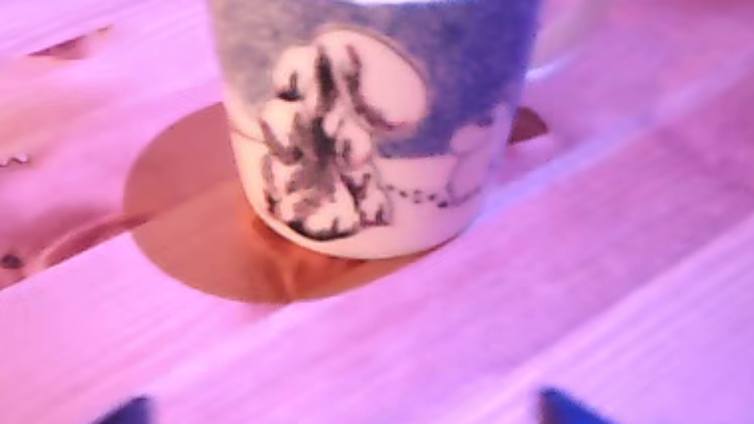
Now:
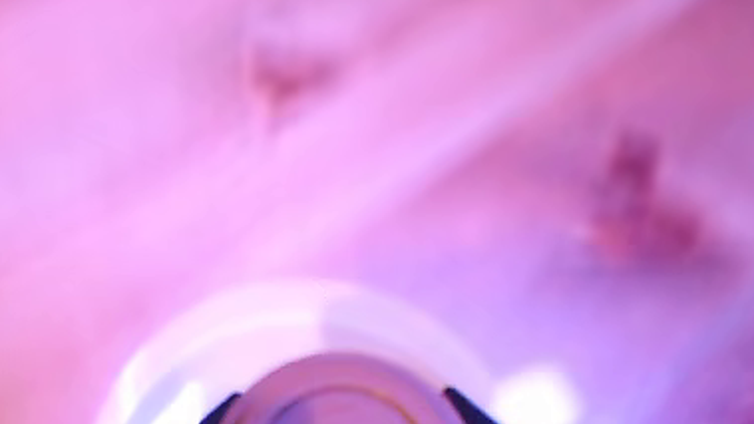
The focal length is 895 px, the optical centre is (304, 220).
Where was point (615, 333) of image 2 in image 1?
[687, 41]
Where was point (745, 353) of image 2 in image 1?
out of view
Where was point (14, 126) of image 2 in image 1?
out of view
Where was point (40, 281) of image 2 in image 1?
[173, 13]
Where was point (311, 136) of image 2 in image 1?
out of view
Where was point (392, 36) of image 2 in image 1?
out of view
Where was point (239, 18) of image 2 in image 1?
out of view
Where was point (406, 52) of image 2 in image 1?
out of view
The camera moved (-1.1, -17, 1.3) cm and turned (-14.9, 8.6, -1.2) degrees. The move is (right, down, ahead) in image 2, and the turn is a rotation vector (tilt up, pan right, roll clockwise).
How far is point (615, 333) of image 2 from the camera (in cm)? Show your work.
Same point in image 1: (687, 41)
Lens distortion: small
Without the rotation = (687, 41) rotated by (14.9, -8.6, 1.2) degrees = (568, -196)
Shift in y = -196 - 333 = -529 px
Pixels from centre = -196 - 220 = -416 px
Depth = (focal length × move down - pixels from centre × move ahead) / shift = (895 × (-17) - (-416) × 1.3) / (-529) = (-15215 - (-540.8)) / (-529) = -14674.2 / (-529) = 27.7 cm
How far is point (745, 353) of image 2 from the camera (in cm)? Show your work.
Same point in image 1: out of view, so can't triangulate
Depth ≈ 28.0 cm
